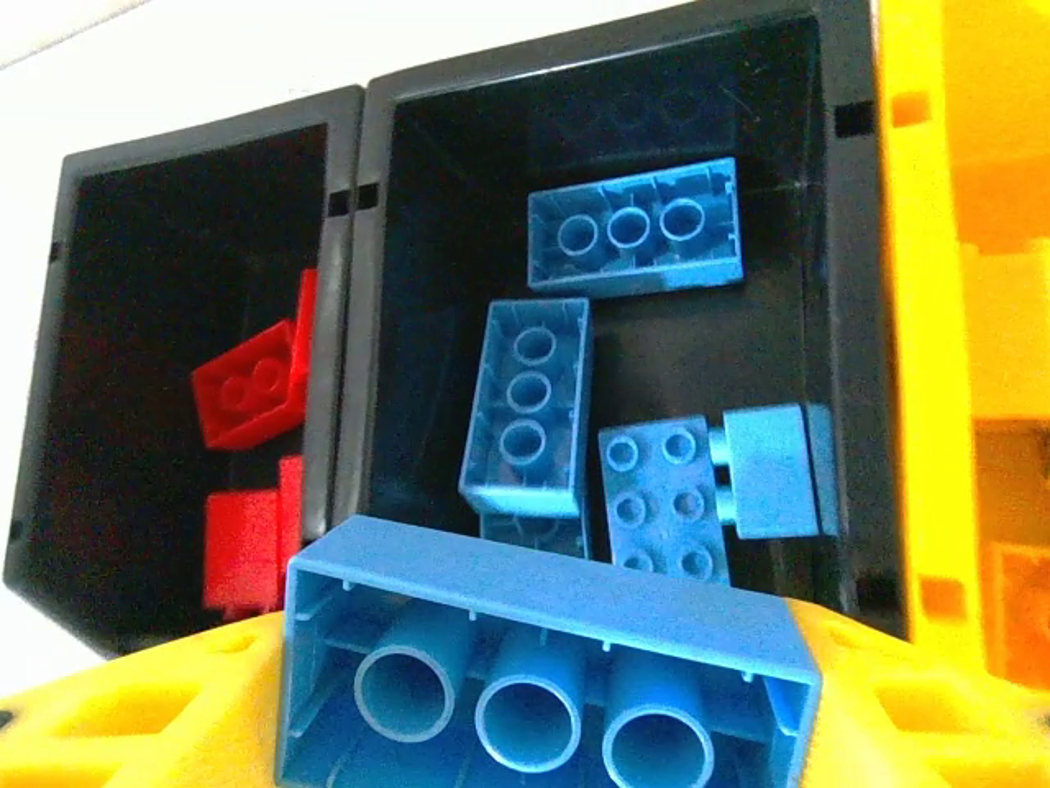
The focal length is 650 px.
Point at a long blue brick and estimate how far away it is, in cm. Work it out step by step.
Pixel: (527, 439)
Endpoints: (520, 514), (533, 301)
Apparent size = √((533 - 520)² + (514 - 301)²) = 213 px
Real size ≈ 6.5 cm
Depth = focal length · real size / apparent size = 650 · 6.5 / 213 = 19.8 cm
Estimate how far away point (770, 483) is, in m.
0.160
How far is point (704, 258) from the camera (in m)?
0.194
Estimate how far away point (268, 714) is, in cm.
6.9
